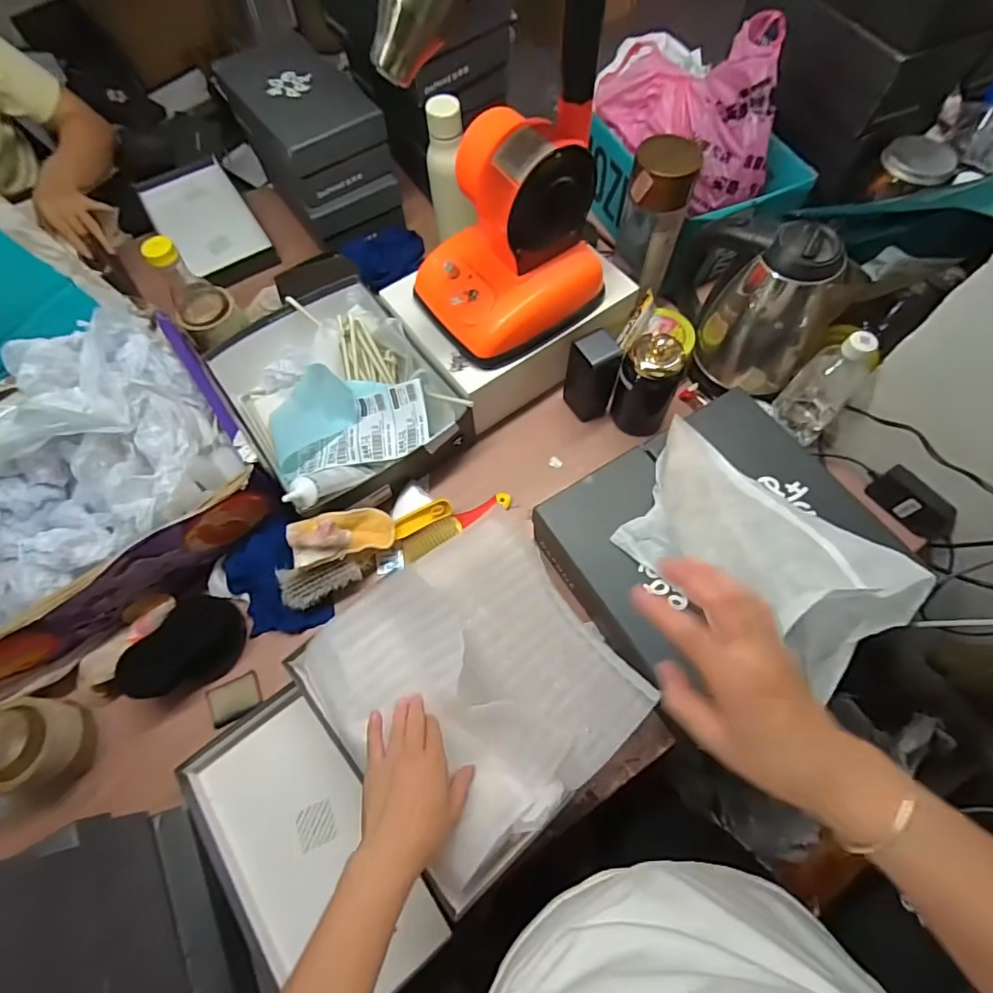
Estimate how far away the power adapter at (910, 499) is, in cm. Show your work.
Opposite edges: (874, 476), (950, 537)
Real span across the view ≈ 12.6 cm
Apparent span = √((950 − 874)² + (537 − 476)²) = 97 px
Focal length ≈ 510 px
Distance from the camera = focal length × real span ÷ apparent span = 510 × 12.6 ÷ 97 = 66.2 cm
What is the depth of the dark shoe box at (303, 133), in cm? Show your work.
Opposite edges: (266, 46), (349, 192)
Real span across the view ≈ 27.5 cm
Apparent span = √((349 − 266)² + (192 − 46)²) = 168 px
Distance from the camera = focal length × real span ÷ apparent span = 510 × 27.5 ÷ 168 = 83.5 cm
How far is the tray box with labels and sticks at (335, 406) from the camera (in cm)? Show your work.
Opposite edges: (288, 300), (420, 477)
Real span across the view ≈ 31.4 cm
Apparent span = √((420 − 288)² + (477 − 300)²) = 221 px
Distance from the camera = focal length × real span ÷ apparent span = 510 × 31.4 ÷ 221 = 72.5 cm
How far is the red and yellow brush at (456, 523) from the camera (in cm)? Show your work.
Opposite edges: (402, 554), (510, 495)
Real span across the view ≈ 16.7 cm
Apparent span = √((510 − 402)² + (554 − 495)²) = 123 px
Distance from the camera = focal length × real span ÷ apparent span = 510 × 16.7 ÷ 123 = 69.2 cm
